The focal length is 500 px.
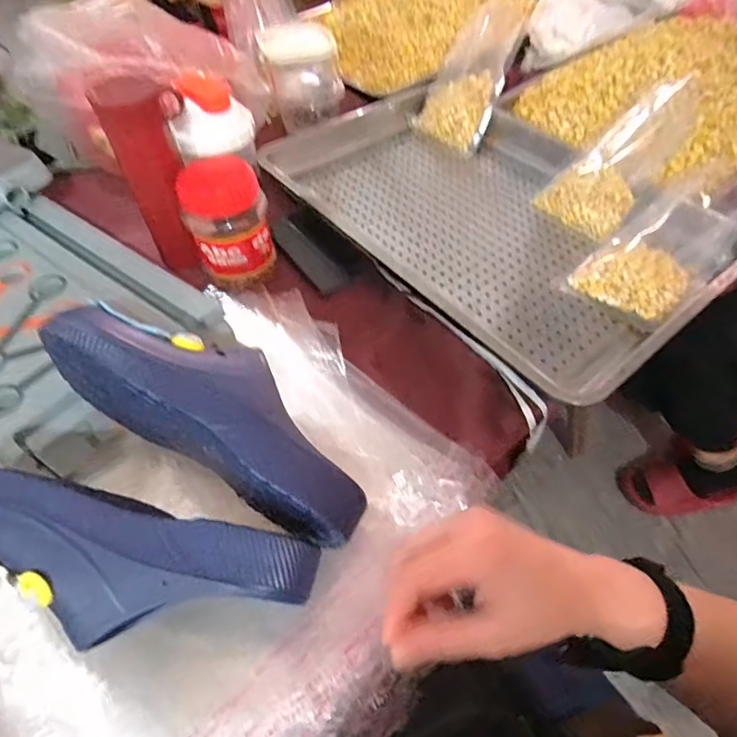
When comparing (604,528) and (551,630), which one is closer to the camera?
(551,630)

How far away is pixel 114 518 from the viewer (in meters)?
0.34

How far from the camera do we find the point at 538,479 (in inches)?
50.48

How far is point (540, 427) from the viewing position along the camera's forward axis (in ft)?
1.75

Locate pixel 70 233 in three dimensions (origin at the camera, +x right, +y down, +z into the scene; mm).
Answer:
(-367, -167, 633)

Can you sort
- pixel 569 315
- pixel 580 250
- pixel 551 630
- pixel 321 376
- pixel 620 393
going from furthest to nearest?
pixel 620 393
pixel 580 250
pixel 569 315
pixel 321 376
pixel 551 630

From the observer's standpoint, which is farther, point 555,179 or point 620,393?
point 620,393

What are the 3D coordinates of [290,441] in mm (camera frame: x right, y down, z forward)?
(-57, 54, 376)

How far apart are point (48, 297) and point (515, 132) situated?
0.72 m

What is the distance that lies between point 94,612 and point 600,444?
1255mm

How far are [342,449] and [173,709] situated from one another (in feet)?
0.73

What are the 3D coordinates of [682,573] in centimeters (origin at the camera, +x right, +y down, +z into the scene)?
(74.8, 48.8, 117.7)

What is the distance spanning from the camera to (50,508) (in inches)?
13.28

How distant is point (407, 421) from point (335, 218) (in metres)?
0.29

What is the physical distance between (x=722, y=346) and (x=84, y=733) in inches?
45.93

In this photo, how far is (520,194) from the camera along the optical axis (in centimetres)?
77.4

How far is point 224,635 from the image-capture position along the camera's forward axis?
37.1cm

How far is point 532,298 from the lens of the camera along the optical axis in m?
0.62

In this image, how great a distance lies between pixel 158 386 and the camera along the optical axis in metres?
0.36

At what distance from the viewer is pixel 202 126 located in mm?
584

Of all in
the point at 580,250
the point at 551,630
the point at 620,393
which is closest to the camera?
the point at 551,630

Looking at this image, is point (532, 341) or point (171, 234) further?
point (171, 234)

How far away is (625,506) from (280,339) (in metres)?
1.08
